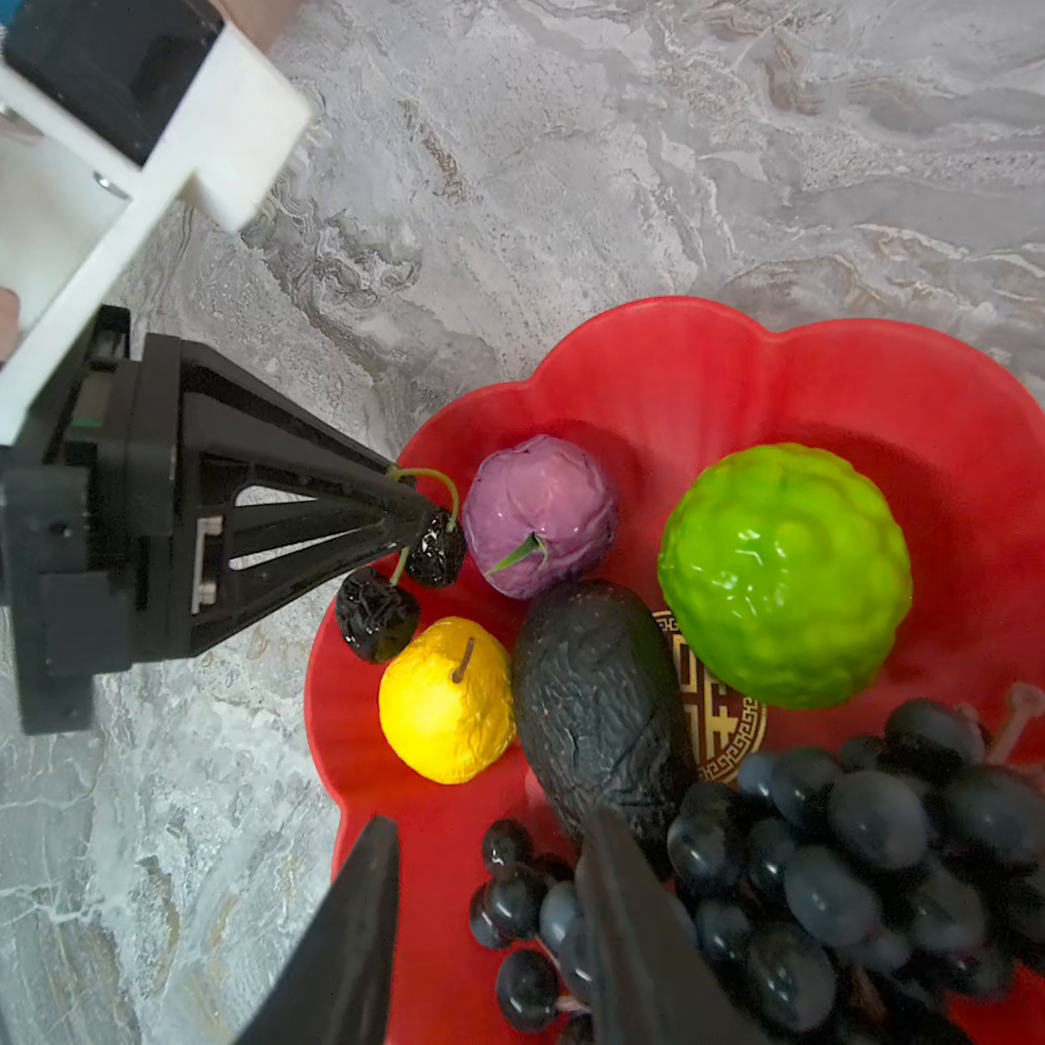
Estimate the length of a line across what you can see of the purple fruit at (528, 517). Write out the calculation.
Real size ≈ 5.4 cm
Endpoints: (469, 544), (610, 481)
Apparent size = √((610 - 469)² + (544 - 481)²) = 154 px
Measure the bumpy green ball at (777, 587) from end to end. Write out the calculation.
Real size ≈ 6.7 cm
Endpoints: (723, 681), (850, 464)
Apparent size = √((850 - 723)² + (681 - 464)²) = 251 px
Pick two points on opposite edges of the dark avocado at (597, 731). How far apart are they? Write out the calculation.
Real size ≈ 5.1 cm
Endpoints: (522, 747), (683, 713)
Apparent size = √((683 - 522)² + (747 - 713)²) = 165 px
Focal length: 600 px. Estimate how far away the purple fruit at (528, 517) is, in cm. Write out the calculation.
Depth = focal length · real size / apparent size = 600 · 5.4 / 154 = 21.0 cm
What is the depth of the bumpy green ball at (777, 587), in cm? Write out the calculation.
Depth = focal length · real size / apparent size = 600 · 6.7 / 251 = 16.0 cm
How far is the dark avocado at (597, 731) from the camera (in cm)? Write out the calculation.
Depth = focal length · real size / apparent size = 600 · 5.1 / 165 = 18.5 cm
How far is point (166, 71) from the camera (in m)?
0.109
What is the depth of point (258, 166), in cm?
12.2
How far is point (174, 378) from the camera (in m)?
0.147
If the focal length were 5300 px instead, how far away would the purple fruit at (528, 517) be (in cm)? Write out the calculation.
Depth = focal length · real size / apparent size = 5300 · 5.4 / 154 = 185.8 cm
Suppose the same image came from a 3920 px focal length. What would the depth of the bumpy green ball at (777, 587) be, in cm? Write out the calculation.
Depth = focal length · real size / apparent size = 3920 · 6.7 / 251 = 104.6 cm
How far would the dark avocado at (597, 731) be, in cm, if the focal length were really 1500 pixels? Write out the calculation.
Depth = focal length · real size / apparent size = 1500 · 5.1 / 165 = 46.4 cm
